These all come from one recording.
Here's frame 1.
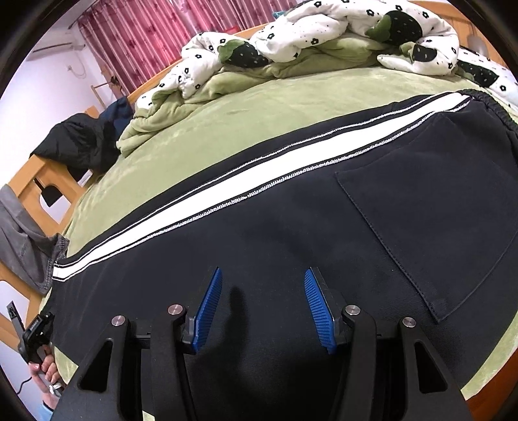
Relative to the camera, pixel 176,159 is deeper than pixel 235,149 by 0.082 m.
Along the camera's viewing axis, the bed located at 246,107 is 0.436 m out.
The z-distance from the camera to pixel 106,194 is 0.516 m.
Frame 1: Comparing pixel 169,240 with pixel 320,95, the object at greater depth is pixel 320,95.
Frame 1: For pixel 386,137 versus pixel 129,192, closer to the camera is pixel 386,137.
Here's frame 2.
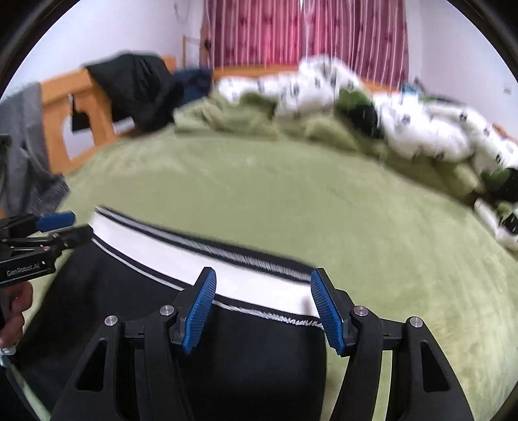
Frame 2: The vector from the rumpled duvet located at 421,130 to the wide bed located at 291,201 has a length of 0.411 m.
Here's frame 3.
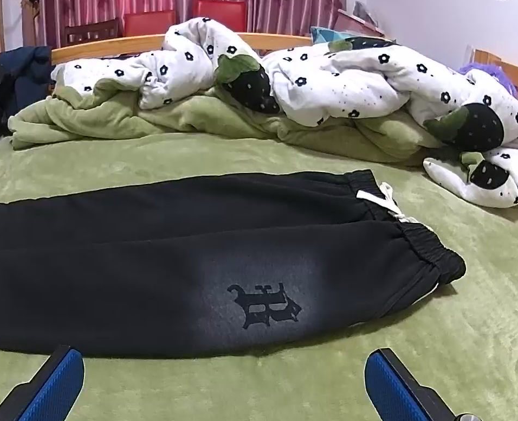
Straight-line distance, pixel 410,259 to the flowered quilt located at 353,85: 0.442 m.
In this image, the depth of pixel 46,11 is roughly 1.793 m.
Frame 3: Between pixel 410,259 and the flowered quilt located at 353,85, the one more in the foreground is pixel 410,259.
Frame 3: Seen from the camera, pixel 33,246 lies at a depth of 0.404 m.
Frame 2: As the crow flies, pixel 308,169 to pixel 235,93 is 0.441 m.
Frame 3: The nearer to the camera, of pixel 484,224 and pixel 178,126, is pixel 484,224.
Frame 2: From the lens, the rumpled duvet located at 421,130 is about 0.352 m away.
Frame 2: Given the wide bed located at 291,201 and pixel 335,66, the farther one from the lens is pixel 335,66.
